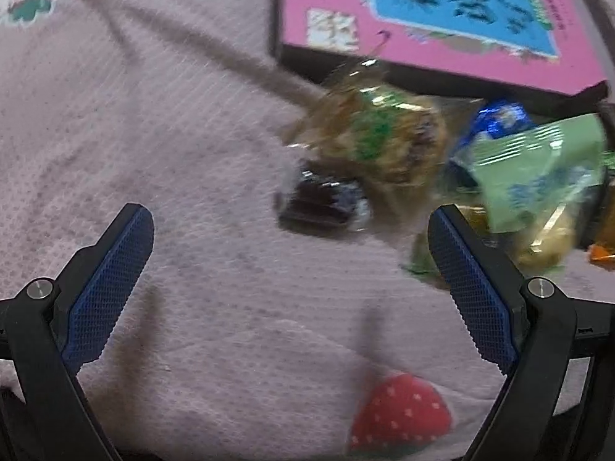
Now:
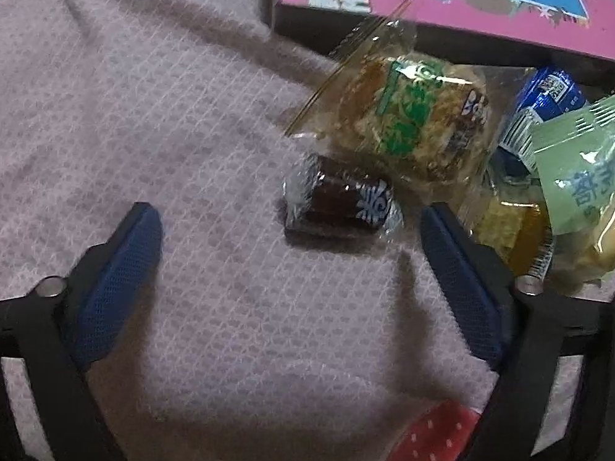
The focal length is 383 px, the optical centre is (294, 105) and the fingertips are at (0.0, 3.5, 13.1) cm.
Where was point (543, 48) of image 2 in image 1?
[506, 83]
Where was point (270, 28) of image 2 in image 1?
[275, 60]
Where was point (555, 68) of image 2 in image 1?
[511, 100]
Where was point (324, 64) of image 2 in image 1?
[316, 91]
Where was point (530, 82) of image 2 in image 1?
[482, 111]
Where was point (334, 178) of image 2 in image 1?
[316, 176]
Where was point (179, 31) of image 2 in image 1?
[205, 58]
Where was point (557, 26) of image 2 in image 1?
[526, 64]
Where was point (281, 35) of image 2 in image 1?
[284, 66]
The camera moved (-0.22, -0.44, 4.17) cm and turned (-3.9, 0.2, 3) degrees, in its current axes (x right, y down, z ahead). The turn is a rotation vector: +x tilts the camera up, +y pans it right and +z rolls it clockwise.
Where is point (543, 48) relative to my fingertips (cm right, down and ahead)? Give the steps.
In image 1: (506, 83)
Lens distortion: too large to triangulate
Depth by eye ≈ 14.6 cm
Right of the camera ≈ 11.4 cm
Down from the camera ≈ -2.6 cm
Offset = (right, down, depth) - fingertips = (11.4, -2.6, 14.6) - (0.0, 3.5, 13.1) = (11.4, -6.1, 1.5) cm
Would the fingertips close on that exact spot? no
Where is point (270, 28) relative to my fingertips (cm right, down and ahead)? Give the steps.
In image 1: (275, 60)
Lens distortion: small
Corrected for the turn = (275, 60) rotated by (3.9, -0.2, -3) degrees = (270, 34)
Disparity in y = 34 - 28 = 6 px, too small to triangulate
Depth by eye ≈ 14.3 cm
Right of the camera = (x - centre x) * depth / focal length = (270 - 294) * 14.3 / 383 = -0.9 cm
Down from the camera = (y - centre y) * depth / focal length = (28 - 105) * 14.3 / 383 = -2.9 cm
Offset = (right, down, depth) - fingertips = (-0.9, -2.9, 14.3) - (0.0, 3.5, 13.1) = (-0.9, -6.4, 1.2) cm
Would the fingertips close on that exact spot? no
